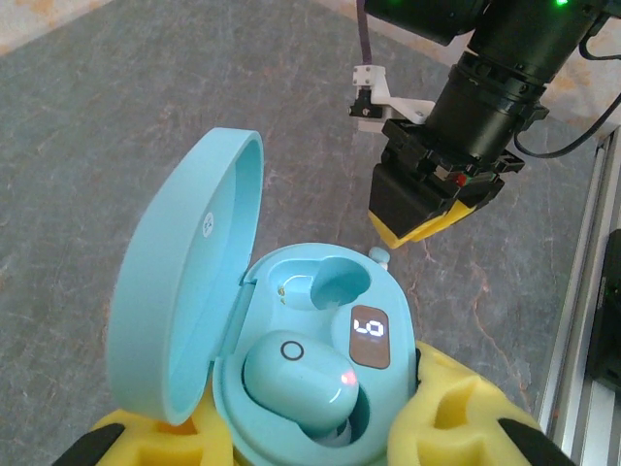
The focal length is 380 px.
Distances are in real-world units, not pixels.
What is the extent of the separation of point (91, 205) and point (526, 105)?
15.02 inches

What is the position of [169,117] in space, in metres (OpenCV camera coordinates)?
(-0.162, -0.138, 0.451)

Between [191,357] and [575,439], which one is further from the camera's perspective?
[575,439]

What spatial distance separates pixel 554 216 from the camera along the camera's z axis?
458 millimetres

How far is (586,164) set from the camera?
514 millimetres

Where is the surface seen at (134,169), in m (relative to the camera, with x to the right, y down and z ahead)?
(-0.184, -0.069, 0.407)

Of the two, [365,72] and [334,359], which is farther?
[365,72]

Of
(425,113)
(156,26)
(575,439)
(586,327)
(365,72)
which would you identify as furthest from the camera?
(156,26)

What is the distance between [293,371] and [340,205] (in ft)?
1.19

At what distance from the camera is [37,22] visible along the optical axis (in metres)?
0.49

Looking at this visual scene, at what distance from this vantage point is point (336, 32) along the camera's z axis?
590 millimetres

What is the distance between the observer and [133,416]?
6.5 centimetres

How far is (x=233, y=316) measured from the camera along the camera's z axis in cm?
8.3

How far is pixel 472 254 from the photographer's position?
1.352 feet

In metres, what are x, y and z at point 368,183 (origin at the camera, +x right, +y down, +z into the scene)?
(0.072, -0.059, 0.443)

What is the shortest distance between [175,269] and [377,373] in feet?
0.15

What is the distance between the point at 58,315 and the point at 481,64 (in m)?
0.37

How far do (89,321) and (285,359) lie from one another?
315 mm

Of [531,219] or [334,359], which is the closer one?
[334,359]

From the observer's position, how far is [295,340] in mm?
72

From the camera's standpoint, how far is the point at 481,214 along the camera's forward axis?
0.44m

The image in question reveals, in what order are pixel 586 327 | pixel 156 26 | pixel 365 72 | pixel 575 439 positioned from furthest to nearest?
pixel 156 26 > pixel 586 327 > pixel 575 439 > pixel 365 72

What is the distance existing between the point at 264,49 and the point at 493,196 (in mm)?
399
